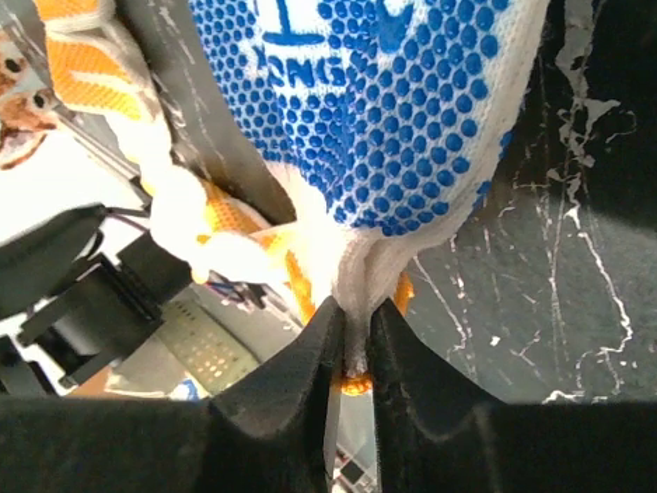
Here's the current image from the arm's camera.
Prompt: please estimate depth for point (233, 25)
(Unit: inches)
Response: 5.7 in

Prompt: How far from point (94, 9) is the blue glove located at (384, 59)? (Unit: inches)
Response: 8.6 in

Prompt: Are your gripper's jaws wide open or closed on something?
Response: They are closed on the white knitted fabric.

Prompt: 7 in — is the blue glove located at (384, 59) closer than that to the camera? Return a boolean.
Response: true

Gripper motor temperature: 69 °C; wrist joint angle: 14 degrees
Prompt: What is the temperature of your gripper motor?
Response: 69 °C

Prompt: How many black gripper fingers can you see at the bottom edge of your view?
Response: Two

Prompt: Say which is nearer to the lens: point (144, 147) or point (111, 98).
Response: point (111, 98)

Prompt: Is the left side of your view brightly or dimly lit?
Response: Brightly lit, partly washed out

